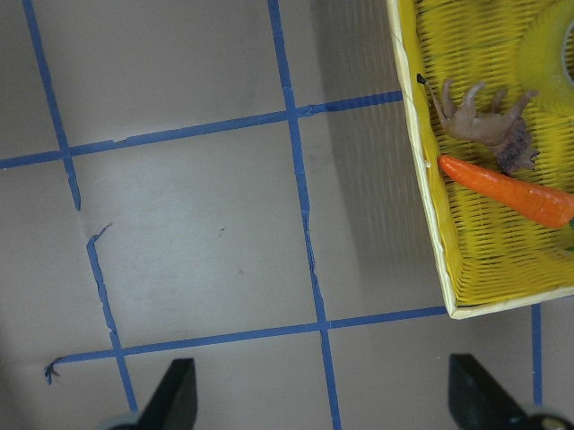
Q1. What is the forward (approach-axis) distance from the jaw tips to the tape seen at (543, 69)? No need to be exact. Say it as you would aloud.
A1. two hundred twenty millimetres

Q2. How far do I shift left or right to line up with the tape seen at (543, 69)? No need to be exact. Say it as you would aloud.
A2. right by two hundred seven millimetres

Q3. vertical gripper-frame offset to the tape seen at (543, 69)? No need to be exact. Say it as you would aloud.
A3. up by one hundred sixty-four millimetres

